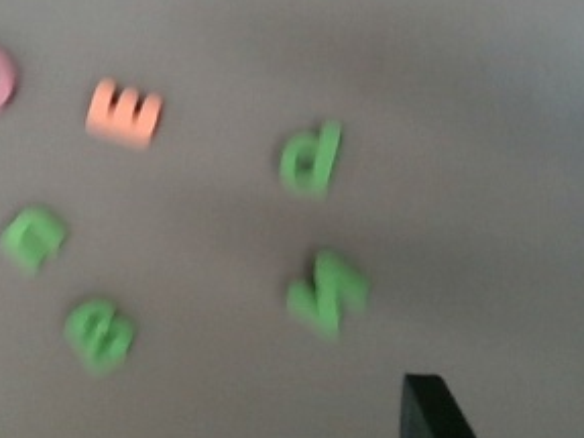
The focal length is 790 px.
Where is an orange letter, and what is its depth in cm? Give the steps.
Location: (125, 119)
Opposite edges: (90, 103), (156, 124)
Size in the image = √((156 − 90)² + (124 − 103)²) = 69 px
Physical size ≈ 3.3 cm
Depth = focal length × physical size ÷ size in the image = 790 × 3.3 ÷ 69 = 37.8 cm
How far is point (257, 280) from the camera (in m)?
0.40
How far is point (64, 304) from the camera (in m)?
0.40
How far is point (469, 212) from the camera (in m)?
0.39
